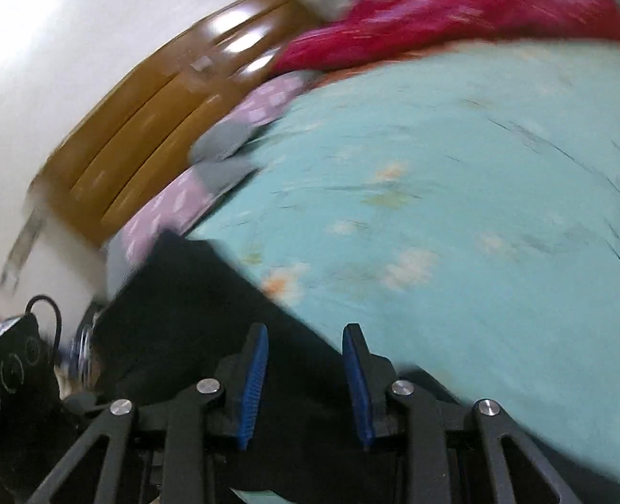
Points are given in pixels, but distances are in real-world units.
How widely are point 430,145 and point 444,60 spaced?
0.343 m

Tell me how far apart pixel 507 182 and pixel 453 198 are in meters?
0.067

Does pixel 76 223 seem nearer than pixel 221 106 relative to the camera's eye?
Yes

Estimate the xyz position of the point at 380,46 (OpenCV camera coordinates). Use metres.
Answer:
(0.215, -0.622, 0.712)

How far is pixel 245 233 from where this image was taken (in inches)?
20.58

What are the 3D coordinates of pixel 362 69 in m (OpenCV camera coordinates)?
(0.159, -0.552, 0.759)

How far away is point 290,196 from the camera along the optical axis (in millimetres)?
510

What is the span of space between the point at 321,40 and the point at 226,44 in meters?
0.529

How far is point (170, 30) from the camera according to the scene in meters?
0.954

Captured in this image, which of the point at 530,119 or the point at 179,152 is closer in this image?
the point at 530,119

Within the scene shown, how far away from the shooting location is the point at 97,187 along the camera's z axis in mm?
888

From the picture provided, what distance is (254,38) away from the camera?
1.183m

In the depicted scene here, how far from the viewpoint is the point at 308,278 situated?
358 mm

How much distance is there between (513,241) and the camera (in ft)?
0.737

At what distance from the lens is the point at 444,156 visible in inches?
13.55

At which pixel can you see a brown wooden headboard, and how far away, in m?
(139, 132), 0.943 m

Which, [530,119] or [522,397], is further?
[530,119]

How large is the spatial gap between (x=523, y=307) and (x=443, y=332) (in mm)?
73

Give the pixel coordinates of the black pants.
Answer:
[192,314]
